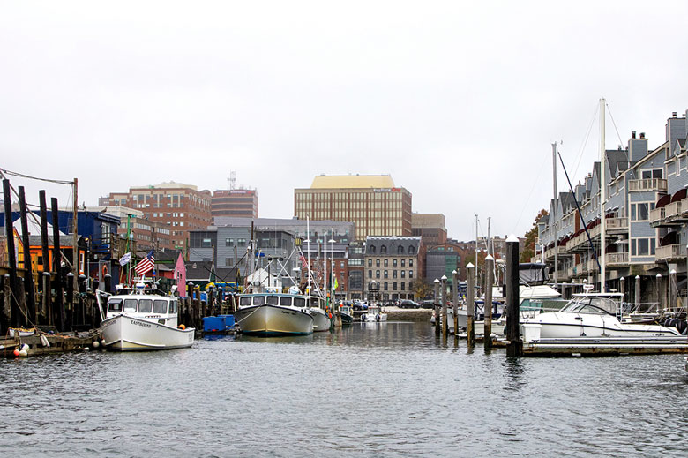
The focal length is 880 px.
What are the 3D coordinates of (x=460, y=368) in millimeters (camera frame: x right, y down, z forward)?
(5428, 6473, 40812)

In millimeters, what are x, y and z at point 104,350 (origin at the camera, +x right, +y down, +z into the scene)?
(-13328, 6775, 48906)

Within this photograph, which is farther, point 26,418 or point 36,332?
point 36,332

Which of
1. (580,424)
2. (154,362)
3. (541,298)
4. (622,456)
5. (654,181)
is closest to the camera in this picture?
(622,456)

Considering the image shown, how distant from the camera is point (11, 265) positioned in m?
45.7

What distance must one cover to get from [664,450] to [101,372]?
2433cm

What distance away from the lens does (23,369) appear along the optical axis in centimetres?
3766

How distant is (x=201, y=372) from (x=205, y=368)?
214cm

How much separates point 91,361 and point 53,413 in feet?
53.8

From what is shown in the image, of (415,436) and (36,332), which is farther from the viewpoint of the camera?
(36,332)

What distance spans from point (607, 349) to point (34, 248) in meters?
53.1

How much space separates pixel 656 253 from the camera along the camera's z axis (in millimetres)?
72000

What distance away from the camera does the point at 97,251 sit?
78875 millimetres

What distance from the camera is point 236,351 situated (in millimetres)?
53000

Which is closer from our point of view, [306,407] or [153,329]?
[306,407]

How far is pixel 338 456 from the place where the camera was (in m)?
20.7

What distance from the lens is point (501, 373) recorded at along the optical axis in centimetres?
3769

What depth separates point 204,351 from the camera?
171ft

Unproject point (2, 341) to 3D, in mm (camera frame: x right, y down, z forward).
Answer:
(-16713, 5478, 42969)

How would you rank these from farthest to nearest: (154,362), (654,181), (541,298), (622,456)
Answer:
(654,181)
(541,298)
(154,362)
(622,456)

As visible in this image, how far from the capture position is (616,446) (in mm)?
21672

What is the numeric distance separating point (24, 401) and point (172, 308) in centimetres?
2437

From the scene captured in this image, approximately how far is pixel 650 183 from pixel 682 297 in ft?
33.9
